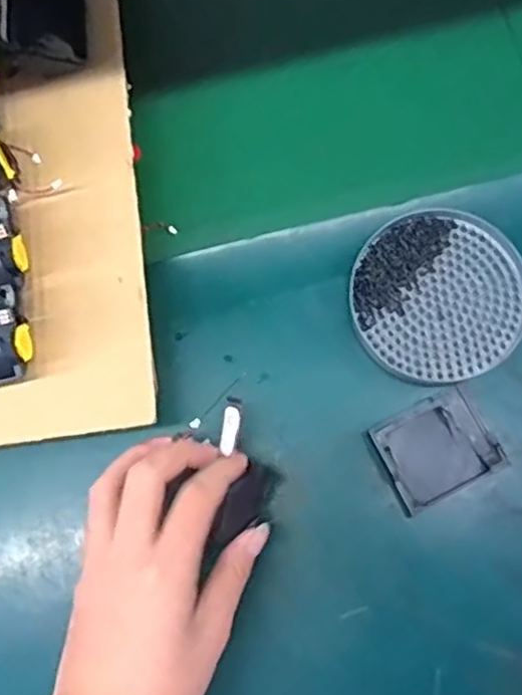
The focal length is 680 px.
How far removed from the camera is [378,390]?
17.26 inches

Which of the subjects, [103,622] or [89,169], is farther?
[89,169]

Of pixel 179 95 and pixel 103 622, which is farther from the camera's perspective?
pixel 179 95

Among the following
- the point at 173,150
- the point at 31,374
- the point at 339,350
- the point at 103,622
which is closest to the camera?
the point at 103,622

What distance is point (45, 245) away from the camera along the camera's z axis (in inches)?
17.02

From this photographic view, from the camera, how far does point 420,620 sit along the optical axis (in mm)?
413

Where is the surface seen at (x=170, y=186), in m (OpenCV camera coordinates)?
(-0.066, -0.117, 0.495)

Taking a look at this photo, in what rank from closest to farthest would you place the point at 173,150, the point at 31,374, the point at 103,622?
the point at 103,622 → the point at 31,374 → the point at 173,150

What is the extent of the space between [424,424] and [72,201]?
266 mm

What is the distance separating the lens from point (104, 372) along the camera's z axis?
40.8 centimetres

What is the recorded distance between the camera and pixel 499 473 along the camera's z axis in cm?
42.1

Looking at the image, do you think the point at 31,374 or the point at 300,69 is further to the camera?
the point at 300,69

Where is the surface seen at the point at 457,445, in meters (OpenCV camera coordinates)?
(0.126, 0.063, 0.427)

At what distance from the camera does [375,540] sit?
42.2 cm

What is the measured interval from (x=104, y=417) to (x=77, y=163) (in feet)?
0.553

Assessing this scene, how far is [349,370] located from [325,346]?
0.023 metres

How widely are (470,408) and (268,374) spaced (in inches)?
5.25

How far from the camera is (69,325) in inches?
16.42

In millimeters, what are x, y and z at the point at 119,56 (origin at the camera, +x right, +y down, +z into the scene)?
(-95, -195, 463)

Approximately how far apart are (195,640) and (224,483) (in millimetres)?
80

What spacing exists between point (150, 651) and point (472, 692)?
209mm

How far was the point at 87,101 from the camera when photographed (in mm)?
453

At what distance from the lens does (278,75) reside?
0.506 meters
